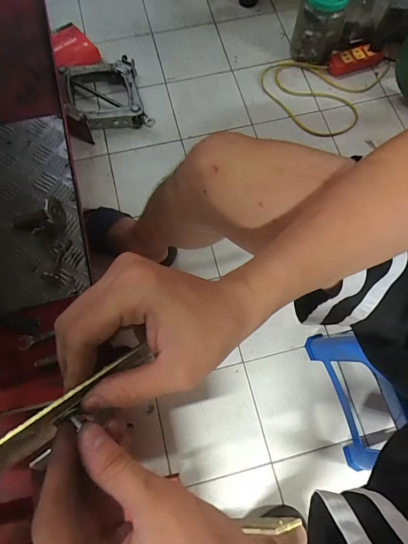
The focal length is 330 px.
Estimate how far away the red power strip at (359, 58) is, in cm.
94.4
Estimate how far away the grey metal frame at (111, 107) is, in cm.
88.6
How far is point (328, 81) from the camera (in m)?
0.93
